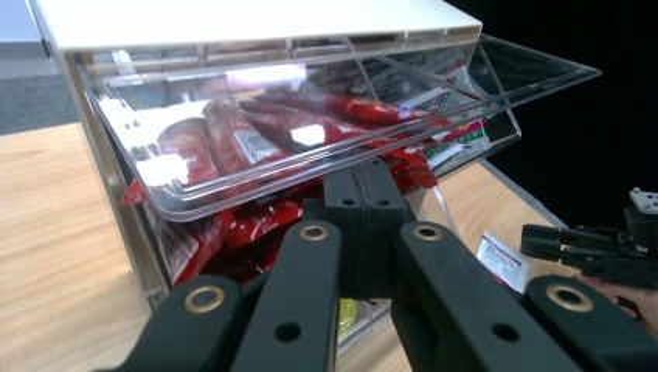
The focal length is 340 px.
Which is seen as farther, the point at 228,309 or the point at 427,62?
the point at 427,62

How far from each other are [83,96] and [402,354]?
0.327 m

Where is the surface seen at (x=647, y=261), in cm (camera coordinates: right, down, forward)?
(32.6, 7.7, 34.0)

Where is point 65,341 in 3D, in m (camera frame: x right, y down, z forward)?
(-0.206, 0.124, 0.263)

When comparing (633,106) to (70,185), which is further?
(633,106)

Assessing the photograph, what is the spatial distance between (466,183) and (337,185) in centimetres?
48.2

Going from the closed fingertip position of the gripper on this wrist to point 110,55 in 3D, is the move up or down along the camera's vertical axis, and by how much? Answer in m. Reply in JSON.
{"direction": "up", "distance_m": 0.053}

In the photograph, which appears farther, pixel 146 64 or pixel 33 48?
pixel 33 48

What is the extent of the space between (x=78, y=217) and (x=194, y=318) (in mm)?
360

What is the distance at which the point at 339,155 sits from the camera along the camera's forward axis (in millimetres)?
113

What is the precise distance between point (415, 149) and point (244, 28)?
3.75 inches

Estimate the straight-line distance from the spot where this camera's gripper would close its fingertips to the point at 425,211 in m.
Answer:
0.244

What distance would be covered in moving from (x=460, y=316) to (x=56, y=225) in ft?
1.282

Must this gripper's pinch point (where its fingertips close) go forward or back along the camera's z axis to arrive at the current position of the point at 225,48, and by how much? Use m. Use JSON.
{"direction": "forward", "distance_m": 0.029}

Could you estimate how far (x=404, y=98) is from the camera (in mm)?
208

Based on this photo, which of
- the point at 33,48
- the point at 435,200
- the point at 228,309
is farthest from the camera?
the point at 33,48

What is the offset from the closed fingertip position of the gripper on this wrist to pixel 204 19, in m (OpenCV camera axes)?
(-0.065, -0.079, 0.033)

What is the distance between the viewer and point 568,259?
1.232 feet

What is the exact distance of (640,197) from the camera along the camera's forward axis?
0.377 m

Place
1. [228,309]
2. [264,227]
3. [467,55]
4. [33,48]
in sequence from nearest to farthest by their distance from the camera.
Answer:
1. [228,309]
2. [264,227]
3. [467,55]
4. [33,48]

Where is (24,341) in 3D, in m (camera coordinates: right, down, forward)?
(-0.233, 0.120, 0.257)

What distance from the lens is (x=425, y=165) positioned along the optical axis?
0.163 m

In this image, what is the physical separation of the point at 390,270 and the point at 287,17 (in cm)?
14.0

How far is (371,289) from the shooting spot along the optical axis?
0.305 ft

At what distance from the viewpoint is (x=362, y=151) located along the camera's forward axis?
0.394 ft

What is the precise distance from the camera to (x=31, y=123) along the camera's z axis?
1175 mm

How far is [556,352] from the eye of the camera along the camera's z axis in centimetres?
4.6
